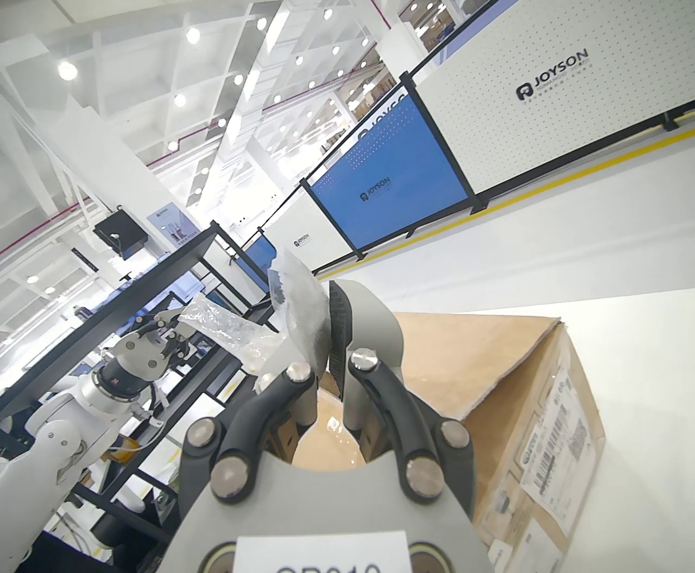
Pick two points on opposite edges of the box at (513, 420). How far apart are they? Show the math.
Real span ≈ 20.3 cm
Endpoints: (468, 314), (567, 548)
Span in the image = √((567 − 468)² + (548 − 314)²) = 254 px
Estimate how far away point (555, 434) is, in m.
0.17
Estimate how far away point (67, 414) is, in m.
0.35
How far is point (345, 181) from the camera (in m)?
2.61
